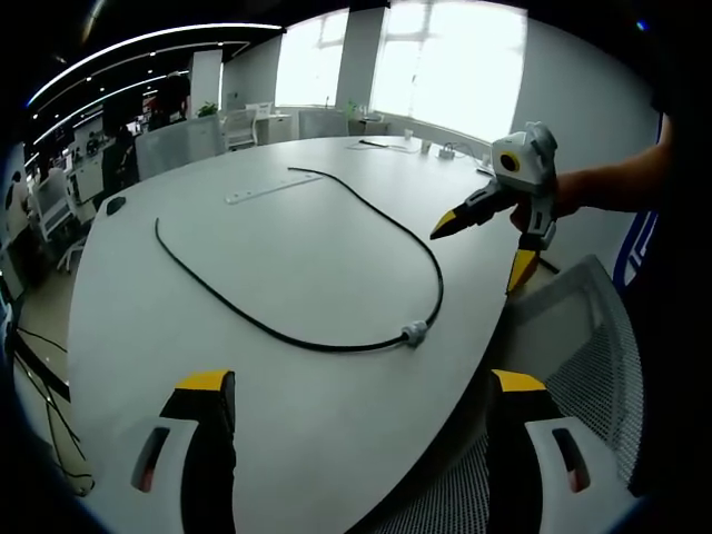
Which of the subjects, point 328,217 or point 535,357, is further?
point 328,217

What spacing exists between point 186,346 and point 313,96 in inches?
169.50

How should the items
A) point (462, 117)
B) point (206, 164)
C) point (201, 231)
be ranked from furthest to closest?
1. point (462, 117)
2. point (206, 164)
3. point (201, 231)

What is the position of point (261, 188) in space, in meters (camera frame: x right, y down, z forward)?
(-0.264, -0.218, 0.571)

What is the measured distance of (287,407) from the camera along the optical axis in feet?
0.628

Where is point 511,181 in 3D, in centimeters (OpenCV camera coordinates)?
(18.8, -10.9, 23.5)

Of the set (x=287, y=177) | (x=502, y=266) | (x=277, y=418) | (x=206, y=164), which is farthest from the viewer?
(x=206, y=164)

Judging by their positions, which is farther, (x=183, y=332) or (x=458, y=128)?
(x=458, y=128)

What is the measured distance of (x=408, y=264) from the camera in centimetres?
39.1

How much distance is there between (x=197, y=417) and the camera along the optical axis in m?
0.056

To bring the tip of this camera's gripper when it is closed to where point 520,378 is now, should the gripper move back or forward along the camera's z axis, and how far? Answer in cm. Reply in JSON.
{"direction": "back", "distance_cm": 3.3}

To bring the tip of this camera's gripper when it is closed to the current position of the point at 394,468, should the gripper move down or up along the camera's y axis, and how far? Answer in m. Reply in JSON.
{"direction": "down", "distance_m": 0.122}

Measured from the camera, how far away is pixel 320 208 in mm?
508

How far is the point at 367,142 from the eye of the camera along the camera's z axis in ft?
4.238

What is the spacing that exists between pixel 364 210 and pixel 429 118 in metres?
2.574

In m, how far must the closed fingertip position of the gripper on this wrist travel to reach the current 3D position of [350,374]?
0.127

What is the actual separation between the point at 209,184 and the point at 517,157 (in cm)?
76.0

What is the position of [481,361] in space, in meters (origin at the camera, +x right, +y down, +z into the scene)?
(0.158, 0.120, 0.263)

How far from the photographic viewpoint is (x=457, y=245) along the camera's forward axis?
0.463m

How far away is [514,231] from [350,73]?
3.445 metres

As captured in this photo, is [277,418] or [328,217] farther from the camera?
[328,217]

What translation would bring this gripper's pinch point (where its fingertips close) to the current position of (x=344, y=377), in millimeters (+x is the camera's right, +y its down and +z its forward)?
(-20, 54, 111)

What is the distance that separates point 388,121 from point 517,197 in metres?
2.969

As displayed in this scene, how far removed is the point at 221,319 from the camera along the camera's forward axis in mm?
254

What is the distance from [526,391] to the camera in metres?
0.071

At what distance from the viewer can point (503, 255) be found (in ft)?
1.527

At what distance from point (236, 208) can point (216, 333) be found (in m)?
0.340
